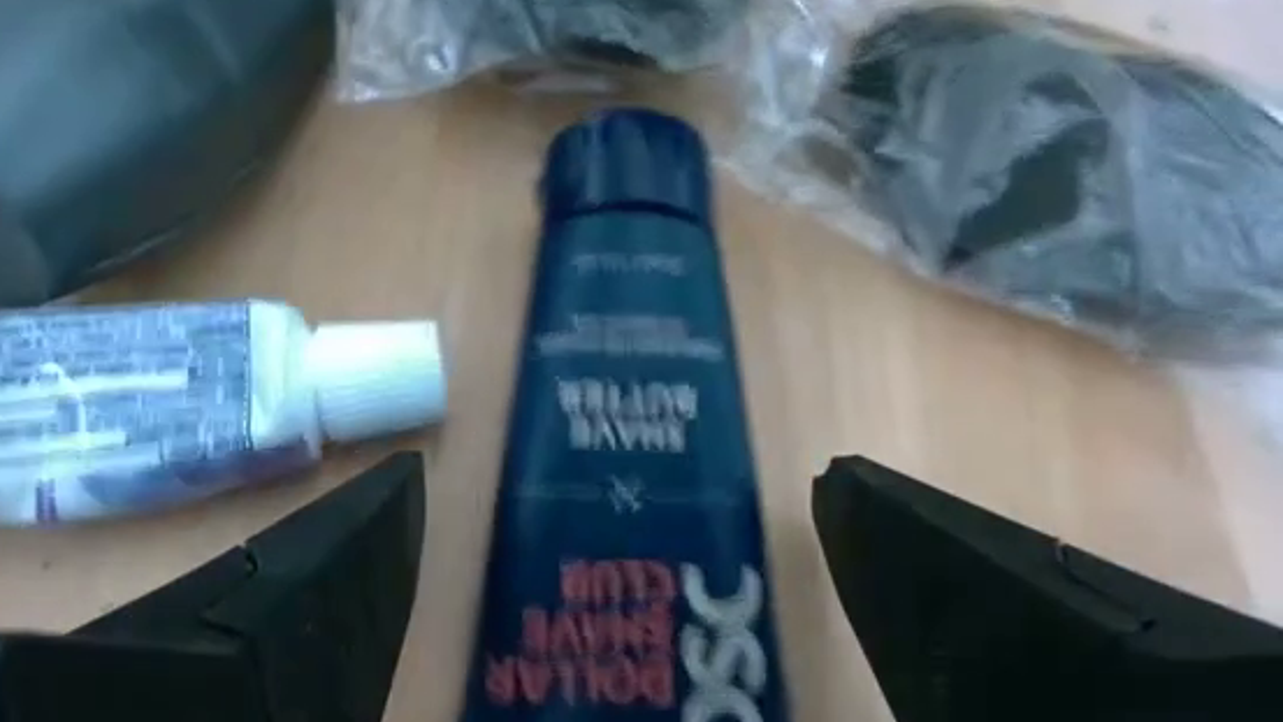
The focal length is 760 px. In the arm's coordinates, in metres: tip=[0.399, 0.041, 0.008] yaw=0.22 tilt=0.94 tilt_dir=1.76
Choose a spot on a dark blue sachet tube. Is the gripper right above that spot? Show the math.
Dark blue sachet tube: at (625, 395)
Spot straight below the gripper: (617, 485)
Gap right in the picture ≈ 0.000 m
Gap up in the picture ≈ 0.008 m
Picture right, in the arm's axes = (cos(yaw), sin(yaw)) = (cos(0.22), sin(0.22)) = (0.976, 0.218)
Picture up, in the arm's axes = (-sin(yaw), cos(yaw)) = (-0.218, 0.976)
Move = gap right · picture right + gap up · picture up = 0.000 · (0.976, 0.218) + 0.008 · (-0.218, 0.976) = (-0.002, 0.008) m
Goal = tip + move = (0.399, 0.041) + (-0.002, 0.008) = (0.397, 0.049) m
Length of the move = √((-0.002)² + 0.008²) = 0.008 m
Lined up (within 0.02 m)? 0.008 < 0.02, so yes
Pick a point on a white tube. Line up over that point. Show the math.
White tube: at (103, 405)
Spot straight below the gripper: (617, 485)
Gap right in the picture ≈ -0.070 m
Gap up in the picture ≈ 0.006 m
Picture right, in the arm's axes = (cos(yaw), sin(yaw)) = (cos(0.22), sin(0.22)) = (0.976, 0.218)
Picture up, in the arm's axes = (-sin(yaw), cos(yaw)) = (-0.218, 0.976)
Move = gap right · picture right + gap up · picture up = -0.070 · (0.976, 0.218) + 0.006 · (-0.218, 0.976) = (-0.070, -0.009) m
Goal = tip + move = (0.399, 0.041) + (-0.070, -0.009) = (0.329, 0.032) m
Length of the move = √((-0.070)² + (-0.009)²) = 0.071 m
Lined up before moving (within 0.02 m)? 0.071 ≥ 0.02, so no
